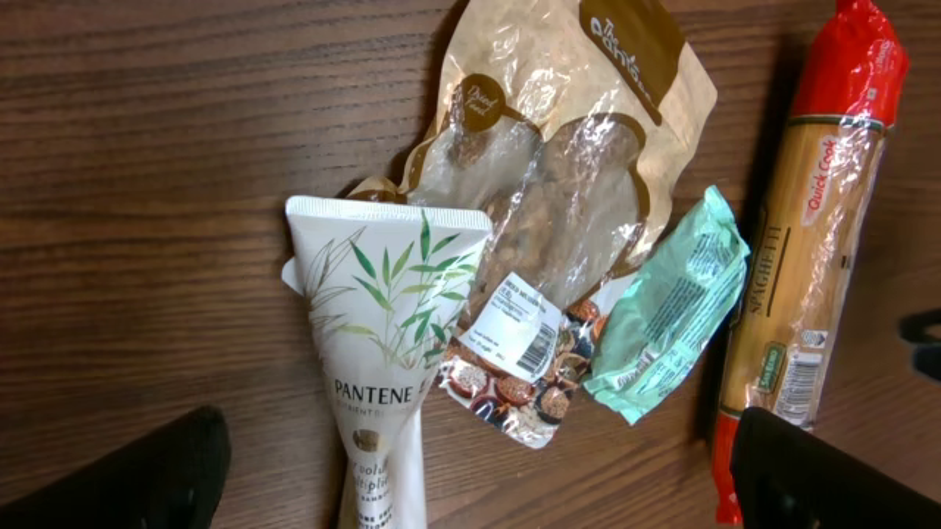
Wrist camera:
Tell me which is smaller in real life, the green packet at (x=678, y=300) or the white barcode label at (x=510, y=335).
white barcode label

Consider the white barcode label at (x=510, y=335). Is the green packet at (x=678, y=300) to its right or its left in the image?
right

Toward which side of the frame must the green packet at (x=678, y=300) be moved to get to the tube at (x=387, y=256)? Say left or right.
left

